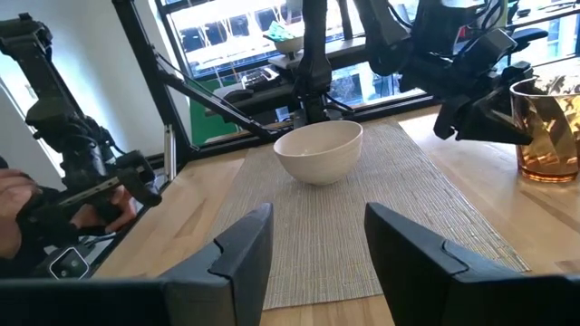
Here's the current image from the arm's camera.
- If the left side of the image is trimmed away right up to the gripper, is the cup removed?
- no
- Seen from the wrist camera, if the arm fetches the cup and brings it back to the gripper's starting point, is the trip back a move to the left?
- yes
